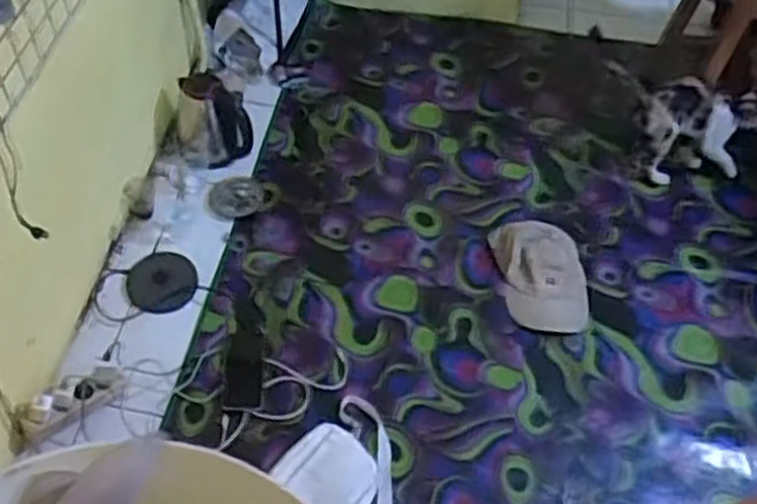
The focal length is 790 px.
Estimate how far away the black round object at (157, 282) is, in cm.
168.1
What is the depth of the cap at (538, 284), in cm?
168.8
